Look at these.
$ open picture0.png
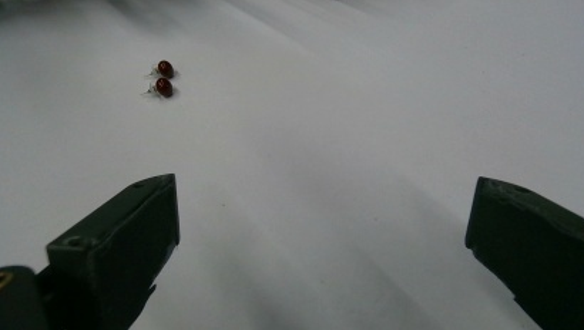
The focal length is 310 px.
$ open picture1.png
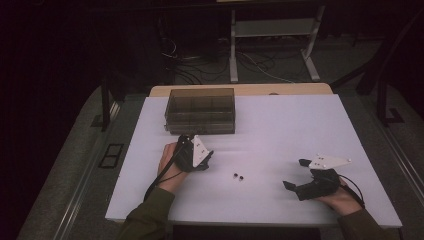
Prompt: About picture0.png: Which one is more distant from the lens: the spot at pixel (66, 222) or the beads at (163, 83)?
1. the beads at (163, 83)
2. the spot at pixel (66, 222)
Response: 1

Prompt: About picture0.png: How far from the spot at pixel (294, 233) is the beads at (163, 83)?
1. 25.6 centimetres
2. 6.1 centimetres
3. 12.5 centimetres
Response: 3

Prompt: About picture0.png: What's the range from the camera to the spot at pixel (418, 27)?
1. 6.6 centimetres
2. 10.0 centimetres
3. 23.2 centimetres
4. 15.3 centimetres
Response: 3

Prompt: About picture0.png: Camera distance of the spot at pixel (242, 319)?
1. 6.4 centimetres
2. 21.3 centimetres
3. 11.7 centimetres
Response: 3

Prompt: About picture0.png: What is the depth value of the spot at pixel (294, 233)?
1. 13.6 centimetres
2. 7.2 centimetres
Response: 1

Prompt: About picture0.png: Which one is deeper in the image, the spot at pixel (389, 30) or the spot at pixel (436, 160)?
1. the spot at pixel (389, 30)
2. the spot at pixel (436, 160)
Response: 1

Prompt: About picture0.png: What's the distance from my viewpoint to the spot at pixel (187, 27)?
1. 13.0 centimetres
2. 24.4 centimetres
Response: 2

